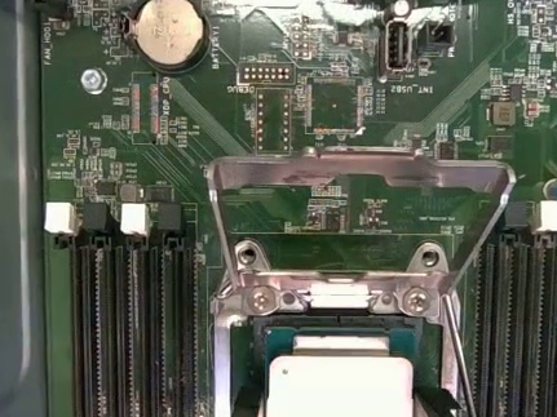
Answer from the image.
- the spot at 14,27 depth (from camera): 15.0 centimeters
- straight-line distance the spot at 480,134 to the spot at 370,356: 7.5 centimeters
- spatial distance the spot at 14,27 to the spot at 442,396: 16.1 centimeters
- depth at the spot at 57,57: 15.8 centimeters
- camera-to-spot at 370,356 distance: 15.0 centimeters
- the spot at 480,134 depth value: 15.4 centimeters
- depth of the spot at 442,396: 14.2 centimeters
